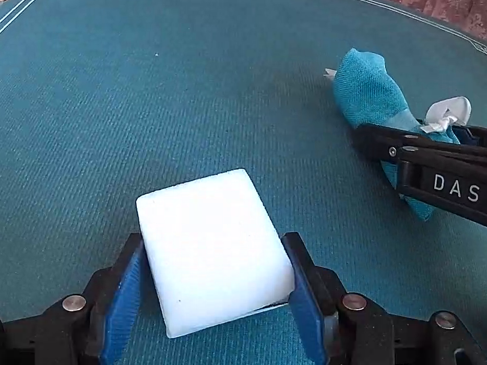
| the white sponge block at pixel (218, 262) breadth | 4.3 centimeters |
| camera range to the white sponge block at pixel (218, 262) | 9.9 centimeters |
